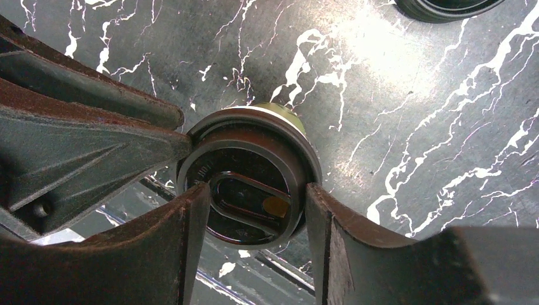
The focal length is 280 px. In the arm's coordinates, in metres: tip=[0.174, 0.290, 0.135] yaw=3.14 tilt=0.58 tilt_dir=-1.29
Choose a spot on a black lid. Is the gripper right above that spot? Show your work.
Black lid: pixel (251, 184)
Going straight down, the gripper lands at: (255, 187)
Error right in the picture: about -0.001 m
Error up in the picture: about 0.003 m
Picture right, in the arm's axes = (cos(yaw), sin(yaw)) = (cos(3.14), sin(3.14)) = (-1.000, 0.002)
Picture up, in the arm's axes = (-sin(yaw), cos(yaw)) = (-0.002, -1.000)
Move = error right * picture right + error up * picture up = -0.001 * (-1.000, 0.002) + 0.003 * (-0.002, -1.000) = (0.001, -0.003) m
New position = tip + move = (0.174, 0.290) + (0.001, -0.003) = (0.175, 0.287) m
Length of the move = sqrt(0.001^2 + (-0.003)^2) = 0.003 m
Lined up (within 0.02 m)? 0.003 < 0.02, so yes
